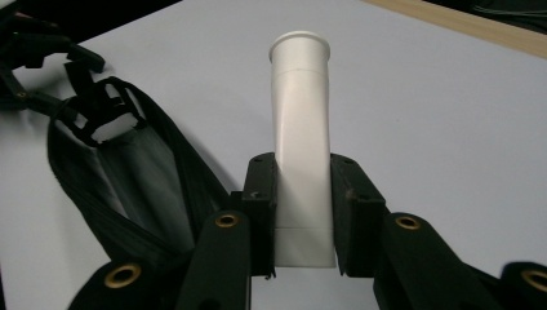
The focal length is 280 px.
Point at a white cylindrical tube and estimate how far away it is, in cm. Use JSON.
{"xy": [301, 49], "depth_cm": 11.6}
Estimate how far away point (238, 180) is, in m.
0.240
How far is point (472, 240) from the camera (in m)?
0.186
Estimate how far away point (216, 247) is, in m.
0.062
